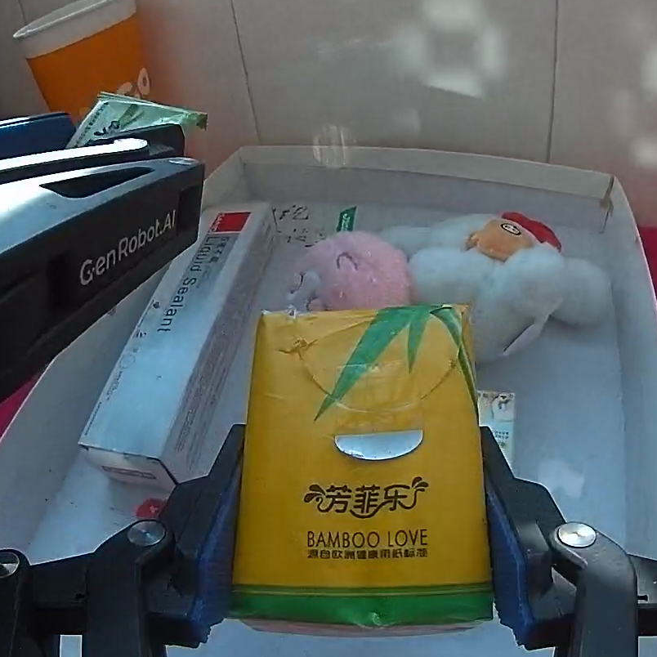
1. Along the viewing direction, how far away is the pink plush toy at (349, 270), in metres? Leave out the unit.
0.185
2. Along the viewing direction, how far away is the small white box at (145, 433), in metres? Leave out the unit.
0.182
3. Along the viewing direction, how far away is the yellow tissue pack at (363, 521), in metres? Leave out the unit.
0.088
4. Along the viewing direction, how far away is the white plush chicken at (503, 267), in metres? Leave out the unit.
0.189
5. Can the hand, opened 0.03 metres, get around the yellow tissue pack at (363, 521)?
Nope
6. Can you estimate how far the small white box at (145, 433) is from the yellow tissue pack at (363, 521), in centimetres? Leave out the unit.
12.7
